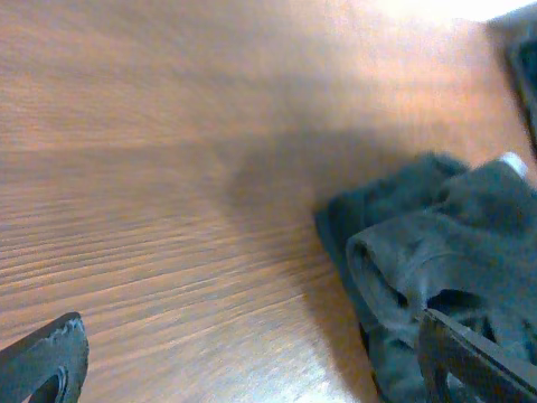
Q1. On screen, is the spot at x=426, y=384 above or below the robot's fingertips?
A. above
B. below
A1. B

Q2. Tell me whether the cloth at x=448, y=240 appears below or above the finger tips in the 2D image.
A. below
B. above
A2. B

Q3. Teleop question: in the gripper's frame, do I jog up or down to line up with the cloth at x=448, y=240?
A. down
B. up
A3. A

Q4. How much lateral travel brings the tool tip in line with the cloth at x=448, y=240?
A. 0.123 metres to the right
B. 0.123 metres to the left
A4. A

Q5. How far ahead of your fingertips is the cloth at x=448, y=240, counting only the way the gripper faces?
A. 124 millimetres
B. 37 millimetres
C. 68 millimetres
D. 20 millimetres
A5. A

